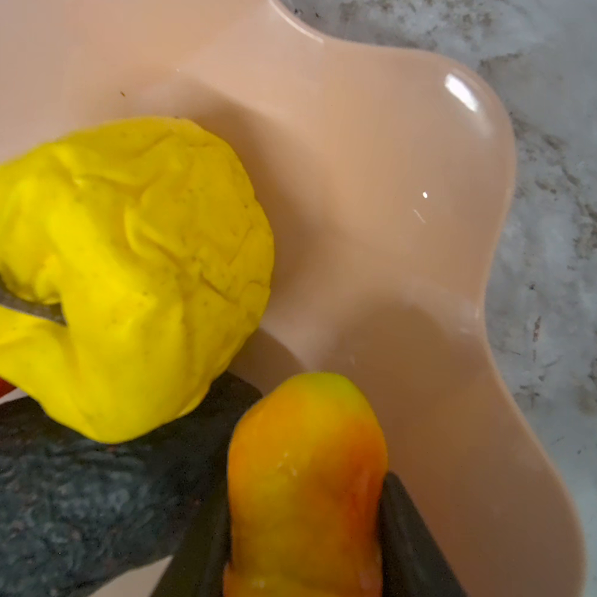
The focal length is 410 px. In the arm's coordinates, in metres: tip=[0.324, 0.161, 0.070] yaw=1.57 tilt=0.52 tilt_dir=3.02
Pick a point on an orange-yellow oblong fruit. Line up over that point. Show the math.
Orange-yellow oblong fruit: pixel (309, 450)
Spot straight below the gripper: (302, 492)
Error right in the image ≈ 0.000 m
Error up in the image ≈ 0.017 m
Image right, in the arm's axes = (cos(yaw), sin(yaw)) = (cos(1.57), sin(1.57)) = (0.001, 1.000)
Image up, in the arm's axes = (-sin(yaw), cos(yaw)) = (-1.000, 0.001)
Move = error right · image right + error up · image up = 0.000 · (0.001, 1.000) + 0.017 · (-1.000, 0.001) = (-0.017, 0.000) m
Target = tip + move = (0.324, 0.161) + (-0.017, 0.000) = (0.307, 0.161) m
Distance to move = √((-0.017)² + 0.000²) = 0.017 m
Lined up already (within 0.02 m)? 0.017 < 0.02, so yes
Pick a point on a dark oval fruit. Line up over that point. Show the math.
Dark oval fruit: pixel (29, 510)
Spot straight below the gripper: (302, 492)
Error right in the image ≈ -0.063 m
Error up in the image ≈ -0.002 m
Image right, in the arm's axes = (cos(yaw), sin(yaw)) = (cos(1.57), sin(1.57)) = (0.001, 1.000)
Image up, in the arm's axes = (-sin(yaw), cos(yaw)) = (-1.000, 0.001)
Move = error right · image right + error up · image up = -0.063 · (0.001, 1.000) + (-0.002) · (-1.000, 0.001) = (0.002, -0.063) m
Target = tip + move = (0.324, 0.161) + (0.002, -0.063) = (0.326, 0.098) m
Distance to move = √(0.002² + (-0.063)²) = 0.063 m
Lined up already (within 0.02 m)? 0.063 ≥ 0.02, so no
